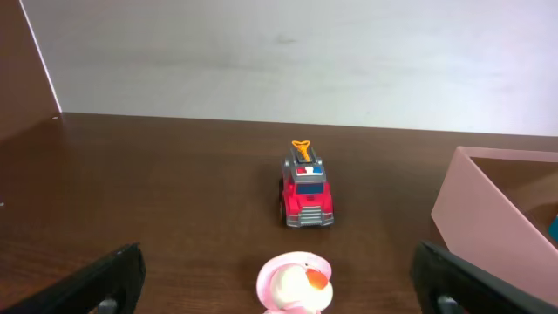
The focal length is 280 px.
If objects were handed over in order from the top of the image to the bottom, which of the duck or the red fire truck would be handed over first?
The red fire truck
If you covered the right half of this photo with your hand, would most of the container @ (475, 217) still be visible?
No
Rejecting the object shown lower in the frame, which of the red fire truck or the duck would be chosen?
The red fire truck
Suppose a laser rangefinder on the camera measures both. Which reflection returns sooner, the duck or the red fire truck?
The duck
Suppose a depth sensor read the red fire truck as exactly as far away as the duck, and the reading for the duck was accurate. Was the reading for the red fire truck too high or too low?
Too low
